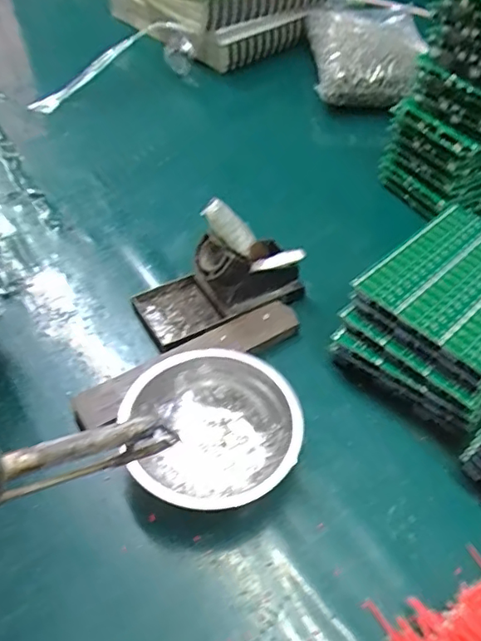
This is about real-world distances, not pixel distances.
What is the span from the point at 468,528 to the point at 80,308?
36.8 centimetres

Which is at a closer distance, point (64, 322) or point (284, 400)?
point (284, 400)

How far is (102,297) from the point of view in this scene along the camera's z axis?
0.528 metres

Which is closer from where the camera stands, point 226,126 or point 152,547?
point 152,547

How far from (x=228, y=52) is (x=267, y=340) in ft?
1.749

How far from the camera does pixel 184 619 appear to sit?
34.3 cm

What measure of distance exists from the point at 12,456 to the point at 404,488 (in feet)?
0.914

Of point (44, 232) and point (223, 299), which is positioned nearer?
point (223, 299)

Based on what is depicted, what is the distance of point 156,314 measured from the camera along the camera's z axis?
0.508 m

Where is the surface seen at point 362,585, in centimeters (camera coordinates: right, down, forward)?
(8.0, 17.3, 35.9)

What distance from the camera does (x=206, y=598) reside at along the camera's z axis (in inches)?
13.90

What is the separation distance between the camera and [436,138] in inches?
22.42

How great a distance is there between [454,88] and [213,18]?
1.327ft

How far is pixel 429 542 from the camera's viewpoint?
38.1 cm

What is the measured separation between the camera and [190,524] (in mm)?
388

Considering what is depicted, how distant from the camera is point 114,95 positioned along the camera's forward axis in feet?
2.705

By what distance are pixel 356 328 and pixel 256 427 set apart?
113mm

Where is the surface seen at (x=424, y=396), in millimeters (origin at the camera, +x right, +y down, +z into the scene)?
(142, 59, 424)

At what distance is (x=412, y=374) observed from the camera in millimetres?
427

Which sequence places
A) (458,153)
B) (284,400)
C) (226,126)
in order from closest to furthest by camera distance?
1. (284,400)
2. (458,153)
3. (226,126)

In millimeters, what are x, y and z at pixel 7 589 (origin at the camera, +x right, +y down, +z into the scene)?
(-148, 171, 354)

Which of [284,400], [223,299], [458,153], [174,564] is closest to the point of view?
[174,564]

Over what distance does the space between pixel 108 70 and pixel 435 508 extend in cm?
69.2
